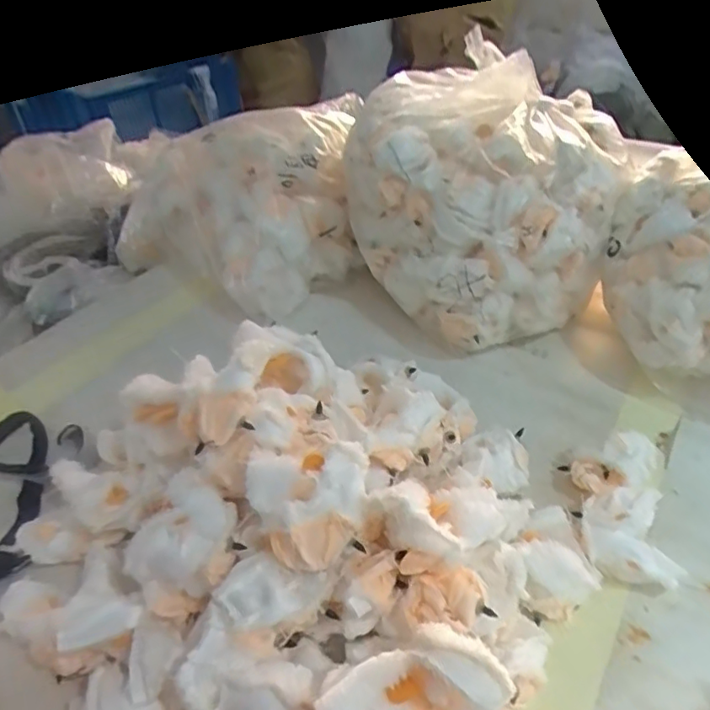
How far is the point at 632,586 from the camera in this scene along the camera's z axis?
1.156 feet

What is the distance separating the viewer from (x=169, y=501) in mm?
313

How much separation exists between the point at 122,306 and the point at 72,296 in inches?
5.74

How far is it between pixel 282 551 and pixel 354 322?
316mm

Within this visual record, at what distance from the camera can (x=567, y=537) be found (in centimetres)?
35.8

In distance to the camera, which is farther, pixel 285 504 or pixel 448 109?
pixel 448 109

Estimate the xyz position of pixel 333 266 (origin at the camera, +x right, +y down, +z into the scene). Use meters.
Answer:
(-0.023, -0.094, 0.601)

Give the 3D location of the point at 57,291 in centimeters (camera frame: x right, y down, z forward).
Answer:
(-40.5, -8.6, 76.9)

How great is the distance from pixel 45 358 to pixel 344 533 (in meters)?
0.381

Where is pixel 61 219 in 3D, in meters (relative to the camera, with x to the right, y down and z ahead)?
(-0.451, -0.208, 0.866)

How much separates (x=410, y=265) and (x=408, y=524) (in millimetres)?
277

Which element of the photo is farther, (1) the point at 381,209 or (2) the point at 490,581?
(1) the point at 381,209

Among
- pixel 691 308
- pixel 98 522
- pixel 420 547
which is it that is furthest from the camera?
pixel 691 308

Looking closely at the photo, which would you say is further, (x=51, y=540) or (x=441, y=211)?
(x=441, y=211)

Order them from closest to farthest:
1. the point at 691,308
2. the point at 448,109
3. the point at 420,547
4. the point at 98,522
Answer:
the point at 420,547 < the point at 98,522 < the point at 691,308 < the point at 448,109

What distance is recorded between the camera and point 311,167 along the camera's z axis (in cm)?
56.9

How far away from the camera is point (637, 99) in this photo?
189.6cm

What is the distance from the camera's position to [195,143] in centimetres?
66.3

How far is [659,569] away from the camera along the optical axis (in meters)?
0.337

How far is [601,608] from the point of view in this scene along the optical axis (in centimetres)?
34.0

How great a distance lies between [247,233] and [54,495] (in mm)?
291

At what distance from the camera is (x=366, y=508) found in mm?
305

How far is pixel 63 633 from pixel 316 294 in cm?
37.9
